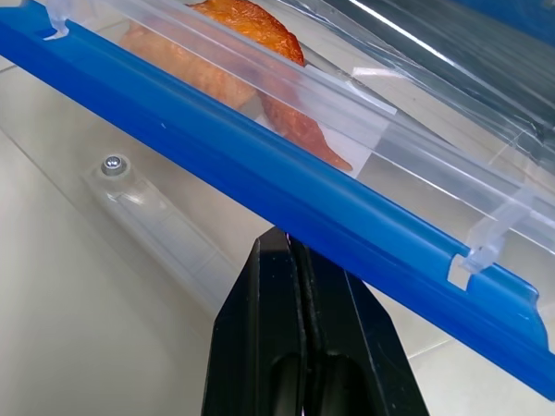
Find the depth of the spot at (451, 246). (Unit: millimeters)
79 mm

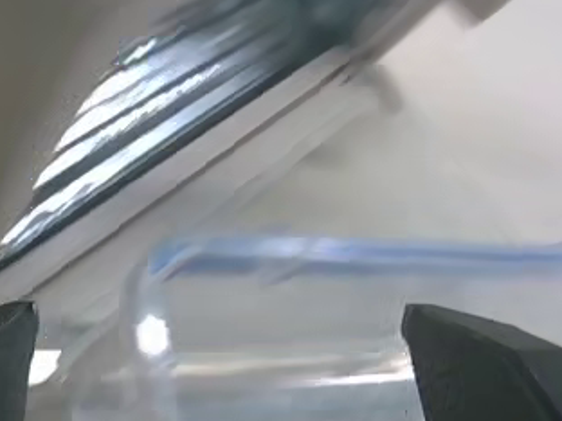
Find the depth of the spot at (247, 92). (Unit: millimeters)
238 mm

